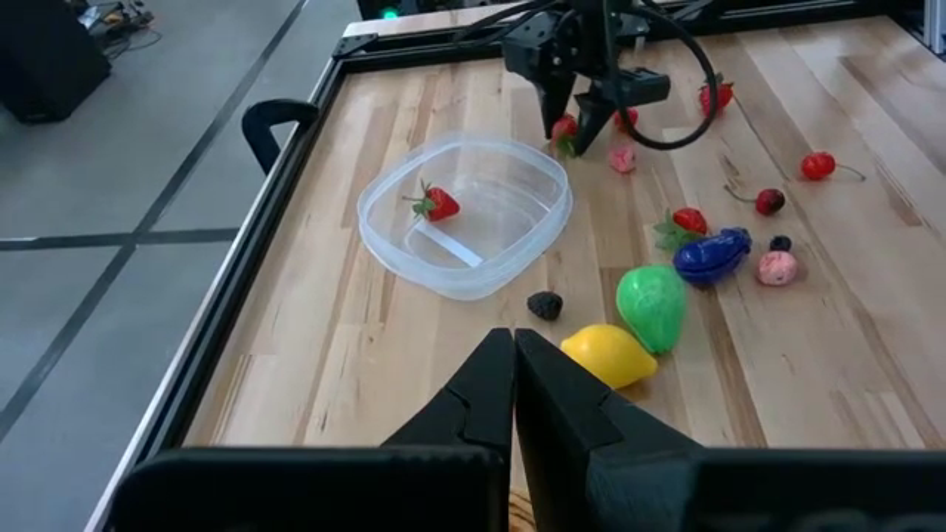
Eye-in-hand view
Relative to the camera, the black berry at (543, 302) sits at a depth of 0.382 m.
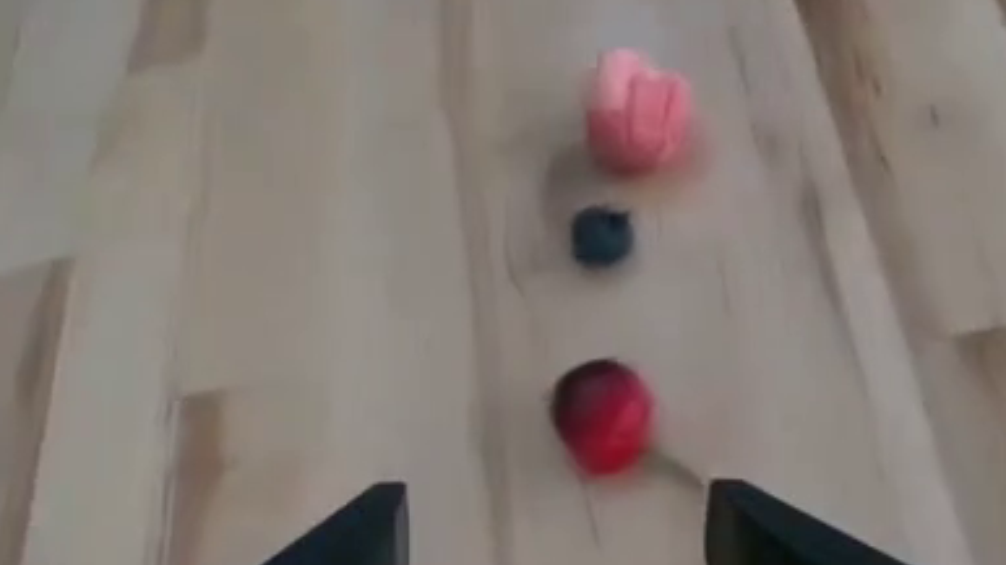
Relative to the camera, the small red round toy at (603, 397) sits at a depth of 0.175 m.
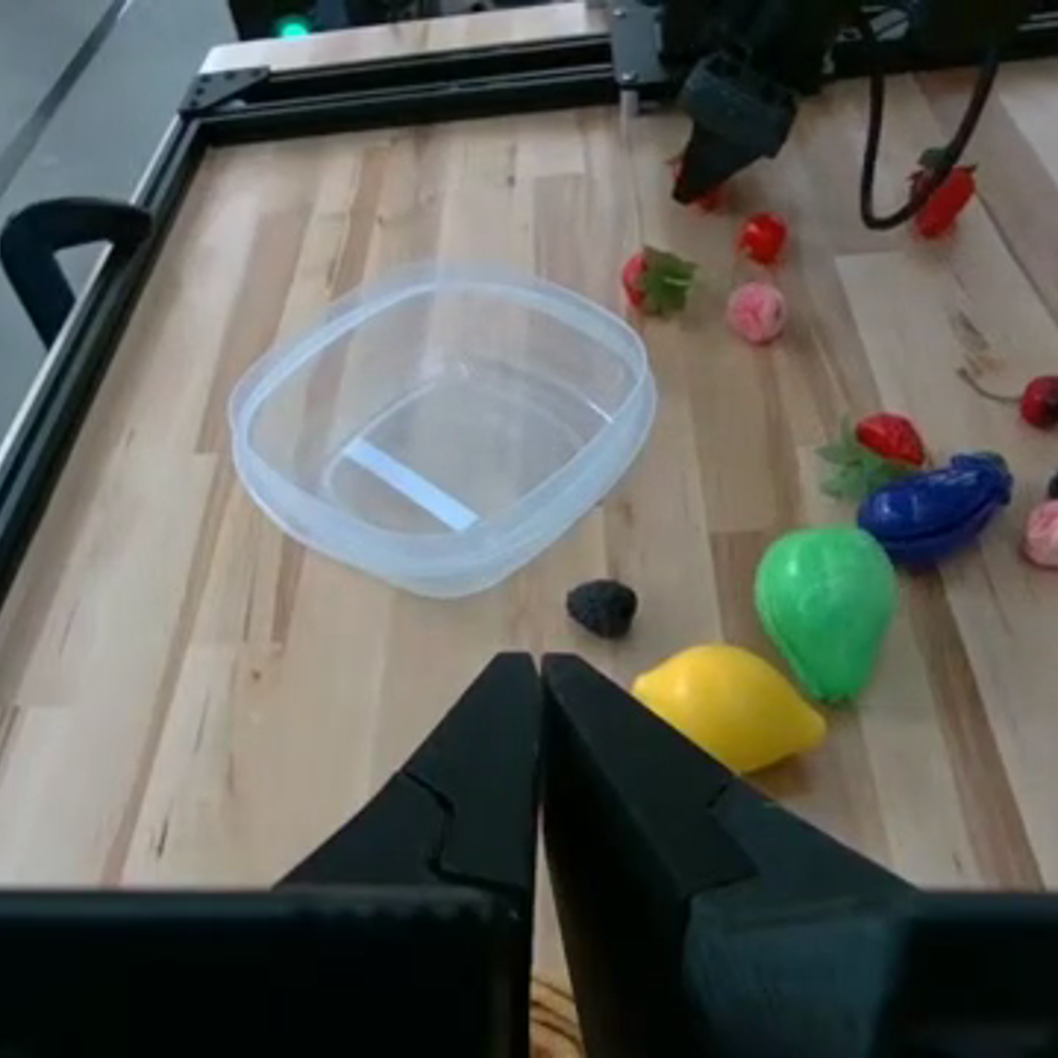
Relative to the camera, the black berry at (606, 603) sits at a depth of 0.381 m.
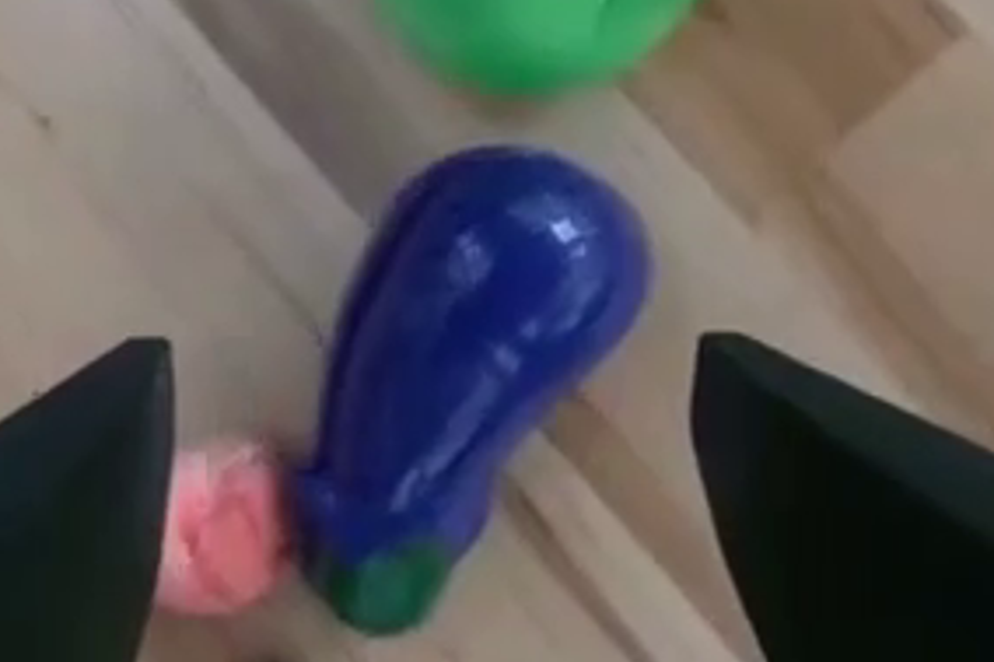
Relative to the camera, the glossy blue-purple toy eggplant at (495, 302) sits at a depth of 0.151 m.
